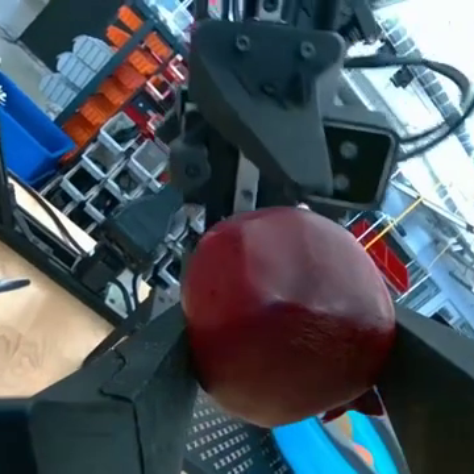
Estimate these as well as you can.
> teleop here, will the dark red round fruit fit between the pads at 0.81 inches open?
No
